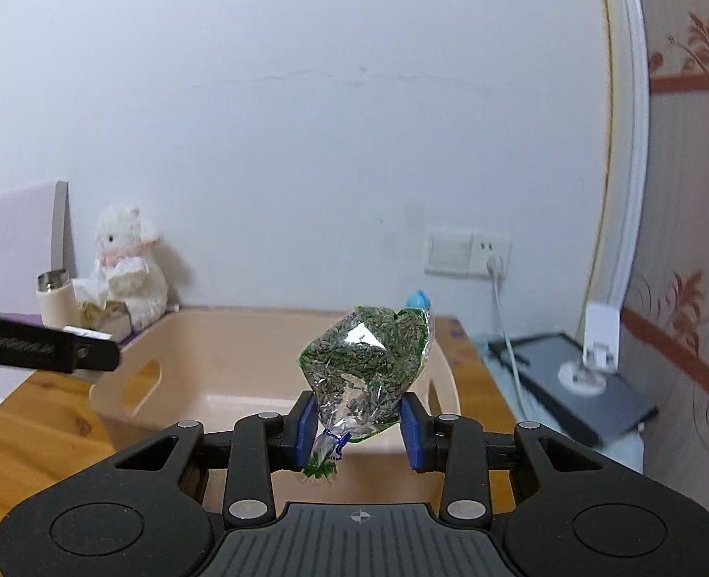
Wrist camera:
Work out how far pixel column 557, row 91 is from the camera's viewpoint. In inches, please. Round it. Roughly 23 inches.
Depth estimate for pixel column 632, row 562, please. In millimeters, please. The camera is 32 millimeters from pixel column 632, row 562.
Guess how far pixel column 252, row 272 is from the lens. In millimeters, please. 712 millimeters from the camera.
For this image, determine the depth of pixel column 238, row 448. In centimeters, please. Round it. 8 centimeters.
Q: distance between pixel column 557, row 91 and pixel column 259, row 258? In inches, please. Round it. Somewhere around 27 inches.
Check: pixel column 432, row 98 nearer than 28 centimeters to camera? No.
